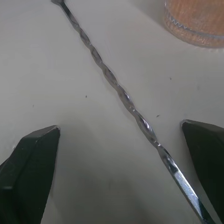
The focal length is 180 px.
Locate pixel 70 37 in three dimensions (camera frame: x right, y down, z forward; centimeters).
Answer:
(-3.1, -5.5, 13.5)

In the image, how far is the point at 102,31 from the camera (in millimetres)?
138

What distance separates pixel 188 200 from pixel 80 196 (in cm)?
4.9

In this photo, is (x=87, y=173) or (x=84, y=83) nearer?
(x=87, y=173)

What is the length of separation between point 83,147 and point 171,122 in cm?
4.9

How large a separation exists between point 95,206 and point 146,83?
74 millimetres

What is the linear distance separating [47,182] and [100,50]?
0.091 metres

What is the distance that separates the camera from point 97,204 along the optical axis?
0.082 meters

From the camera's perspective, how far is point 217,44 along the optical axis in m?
0.128

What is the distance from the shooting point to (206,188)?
79mm

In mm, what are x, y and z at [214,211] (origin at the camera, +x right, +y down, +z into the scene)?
(45, 43, 81)

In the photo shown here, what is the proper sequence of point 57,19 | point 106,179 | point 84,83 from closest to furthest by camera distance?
point 106,179, point 84,83, point 57,19

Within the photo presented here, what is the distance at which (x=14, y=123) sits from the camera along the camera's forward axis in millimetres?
102

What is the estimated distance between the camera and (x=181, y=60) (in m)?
0.124

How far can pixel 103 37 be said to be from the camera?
135mm

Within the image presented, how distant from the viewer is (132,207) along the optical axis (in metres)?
0.081

